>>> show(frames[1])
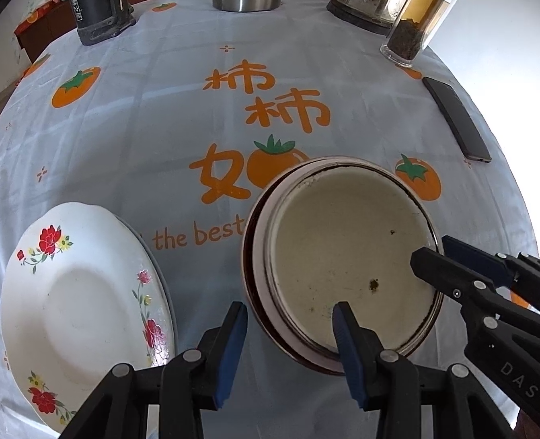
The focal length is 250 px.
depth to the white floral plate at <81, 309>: 13.7 centimeters
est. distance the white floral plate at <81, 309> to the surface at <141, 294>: 7.0 centimeters
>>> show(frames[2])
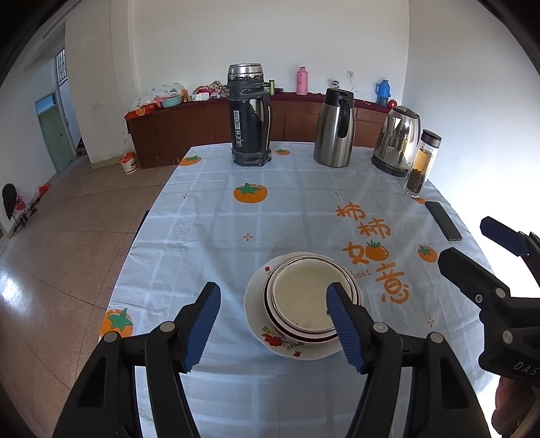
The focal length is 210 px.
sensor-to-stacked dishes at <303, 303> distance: 27.3 centimeters
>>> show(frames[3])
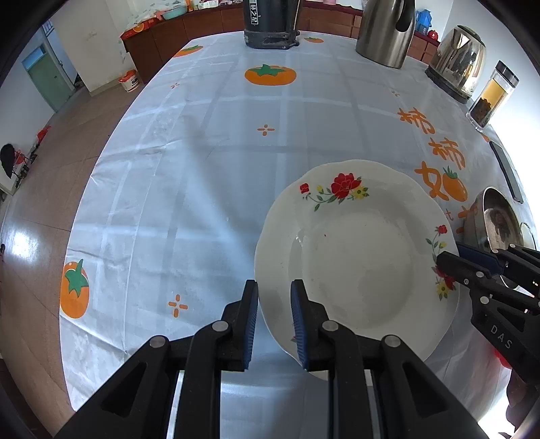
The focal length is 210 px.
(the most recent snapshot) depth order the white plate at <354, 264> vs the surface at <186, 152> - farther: the surface at <186, 152>
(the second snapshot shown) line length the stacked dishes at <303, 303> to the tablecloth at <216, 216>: 30.7 centimeters
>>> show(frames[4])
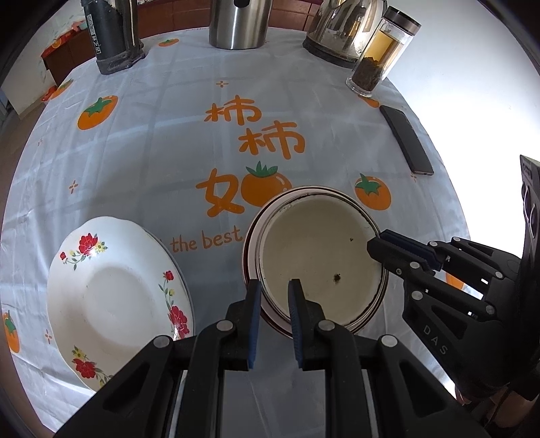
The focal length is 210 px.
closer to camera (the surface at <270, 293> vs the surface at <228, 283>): the surface at <270, 293>
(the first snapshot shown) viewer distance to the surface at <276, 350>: 15.7 centimeters
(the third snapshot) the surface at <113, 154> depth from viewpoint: 23.9 centimeters
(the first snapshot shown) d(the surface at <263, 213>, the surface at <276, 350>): 10.2 centimeters
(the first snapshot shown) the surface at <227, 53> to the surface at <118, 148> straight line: 18.3 centimeters
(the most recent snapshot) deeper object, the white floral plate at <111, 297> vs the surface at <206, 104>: the surface at <206, 104>
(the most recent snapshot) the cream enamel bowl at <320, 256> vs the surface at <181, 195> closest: the cream enamel bowl at <320, 256>
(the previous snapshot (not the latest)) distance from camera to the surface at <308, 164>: 21.3 centimeters
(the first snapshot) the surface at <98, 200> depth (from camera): 18.5 centimeters
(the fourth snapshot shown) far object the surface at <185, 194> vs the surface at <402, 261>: the surface at <185, 194>
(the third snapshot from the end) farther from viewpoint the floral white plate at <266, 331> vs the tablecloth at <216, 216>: the tablecloth
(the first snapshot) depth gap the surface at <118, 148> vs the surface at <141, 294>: 7.5 centimeters
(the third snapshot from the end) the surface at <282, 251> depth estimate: 40.7 centimeters
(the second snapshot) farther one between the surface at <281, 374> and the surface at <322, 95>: the surface at <322, 95>
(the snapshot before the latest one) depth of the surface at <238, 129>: 23.5 centimeters
